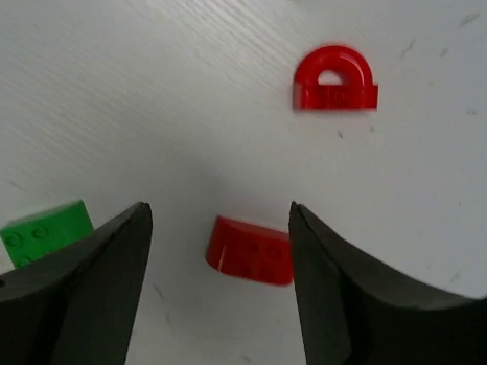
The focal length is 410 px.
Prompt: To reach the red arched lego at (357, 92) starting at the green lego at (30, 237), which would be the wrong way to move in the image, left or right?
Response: left

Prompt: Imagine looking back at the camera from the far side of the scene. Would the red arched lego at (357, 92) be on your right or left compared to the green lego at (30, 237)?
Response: left

